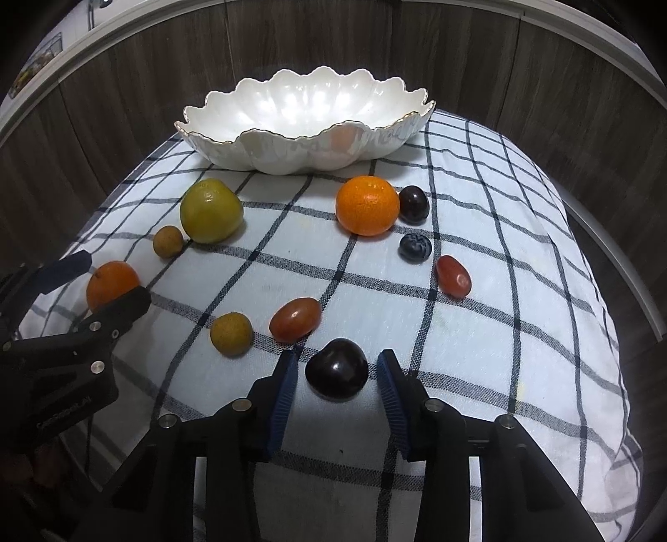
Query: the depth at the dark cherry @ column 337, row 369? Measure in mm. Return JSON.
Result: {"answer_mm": 106}
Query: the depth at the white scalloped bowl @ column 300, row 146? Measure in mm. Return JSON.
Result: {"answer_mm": 161}
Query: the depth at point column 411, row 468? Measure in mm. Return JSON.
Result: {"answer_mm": 94}
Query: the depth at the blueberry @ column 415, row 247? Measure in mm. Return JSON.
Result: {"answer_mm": 156}
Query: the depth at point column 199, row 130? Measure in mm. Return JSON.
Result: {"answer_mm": 220}
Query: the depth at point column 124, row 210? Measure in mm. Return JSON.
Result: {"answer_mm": 210}
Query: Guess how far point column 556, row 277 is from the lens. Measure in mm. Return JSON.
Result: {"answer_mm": 148}
